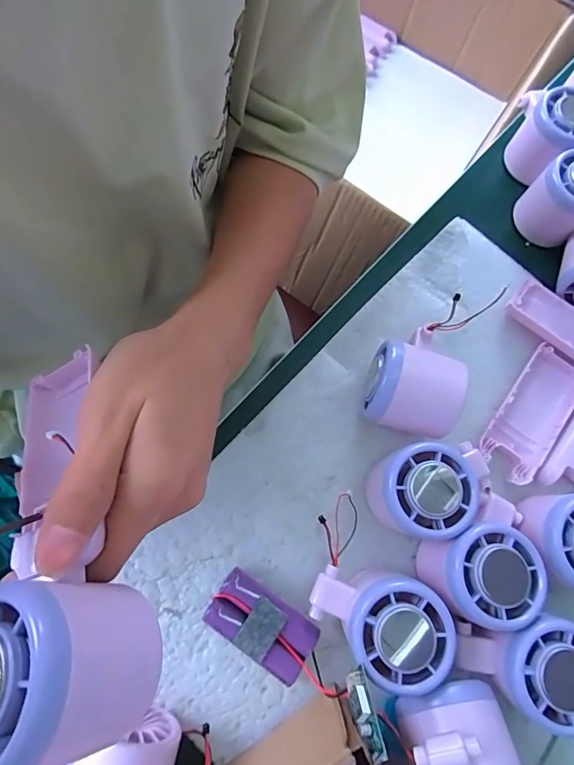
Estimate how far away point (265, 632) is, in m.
0.256
